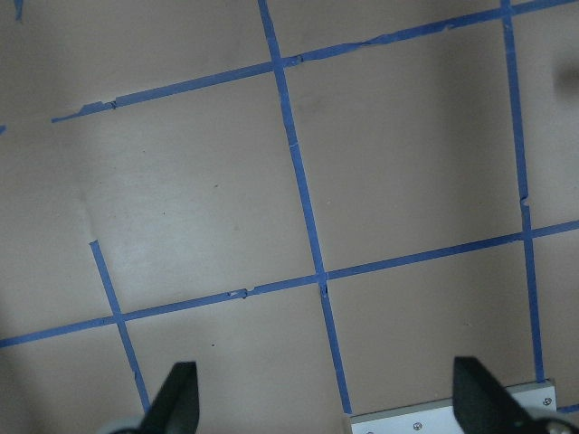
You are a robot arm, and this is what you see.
Guess how far the surface at [364, 268] is from the lens.
A) 99.7 cm
B) 48.6 cm
B
depth of the surface at [46, 386]
A) 14.7 cm
B) 52.3 cm
C) 27.7 cm
D) 7.8 cm
B
Depth estimate for the surface at [78, 314], please.
A) 50.1 cm
B) 19.2 cm
C) 11.9 cm
D) 31.0 cm
A
Give the depth of the surface at [1, 363] relative to the camera.
A) 106.5 cm
B) 25.0 cm
C) 12.1 cm
D) 51.6 cm
D
what is distance of the surface at [363, 389] to the camera
A) 35.0 cm
B) 52.1 cm
B
Give the depth of the surface at [322, 263] relative to the camera.
A) 24.5 cm
B) 34.5 cm
C) 17.5 cm
D) 48.5 cm
D
What's the camera depth reading for the surface at [155, 171]?
A) 72.4 cm
B) 177.7 cm
C) 46.2 cm
D) 113.4 cm
C
How far are the surface at [1, 363] and the surface at [363, 389] from each other?
A) 44.9 cm
B) 87.8 cm
A
